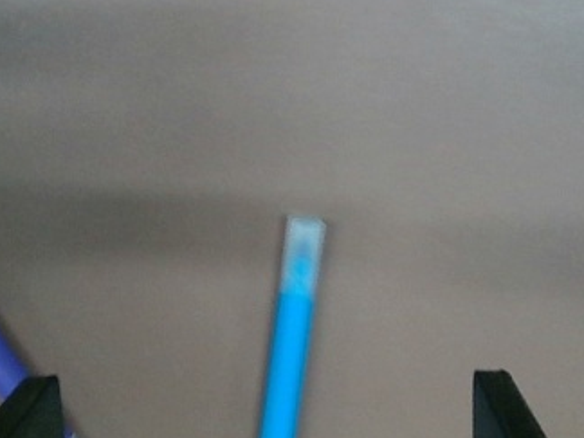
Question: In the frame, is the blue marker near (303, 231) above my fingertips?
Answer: Yes.

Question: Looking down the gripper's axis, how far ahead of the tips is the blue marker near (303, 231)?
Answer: Approx. 0.148 meters.

